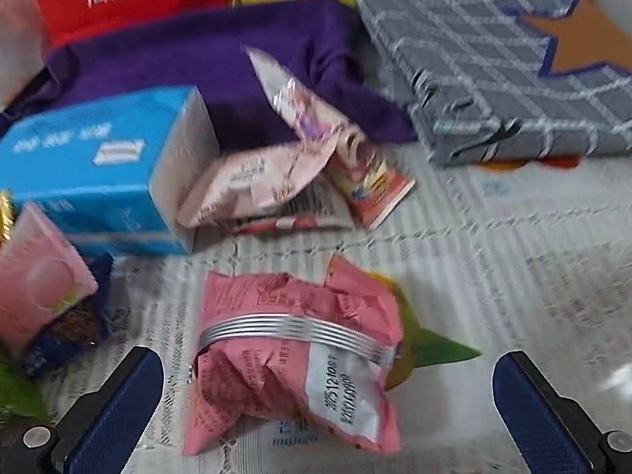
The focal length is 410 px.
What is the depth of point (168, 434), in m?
0.145
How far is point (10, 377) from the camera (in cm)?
13.8
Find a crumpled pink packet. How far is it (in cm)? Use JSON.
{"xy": [296, 359], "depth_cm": 12.0}
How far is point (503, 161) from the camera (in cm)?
23.7
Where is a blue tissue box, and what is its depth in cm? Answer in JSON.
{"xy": [94, 177], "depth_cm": 17.0}
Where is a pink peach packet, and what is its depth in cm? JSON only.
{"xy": [31, 286], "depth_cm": 15.0}
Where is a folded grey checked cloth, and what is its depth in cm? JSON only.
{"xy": [504, 45], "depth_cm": 29.8}
